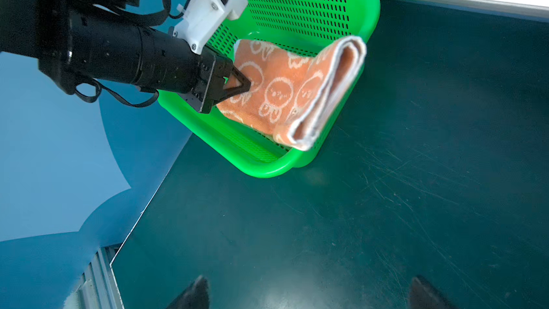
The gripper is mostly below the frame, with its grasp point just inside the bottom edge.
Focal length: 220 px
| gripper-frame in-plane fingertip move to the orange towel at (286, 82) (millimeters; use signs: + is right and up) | -20, 46 |
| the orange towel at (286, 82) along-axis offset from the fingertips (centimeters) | 26.6 |
